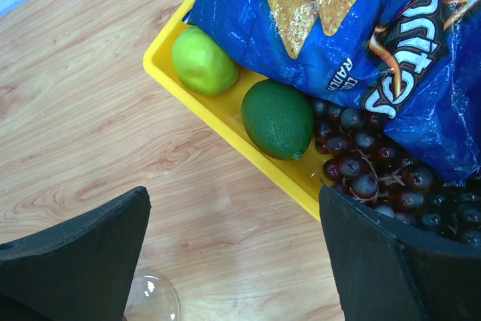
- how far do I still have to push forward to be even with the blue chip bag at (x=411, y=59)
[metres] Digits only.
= 0.091
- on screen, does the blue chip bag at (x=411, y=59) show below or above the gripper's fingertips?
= above
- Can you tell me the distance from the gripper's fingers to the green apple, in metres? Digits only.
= 0.168
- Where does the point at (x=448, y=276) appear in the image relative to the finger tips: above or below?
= below
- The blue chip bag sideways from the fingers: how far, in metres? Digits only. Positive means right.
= 0.124
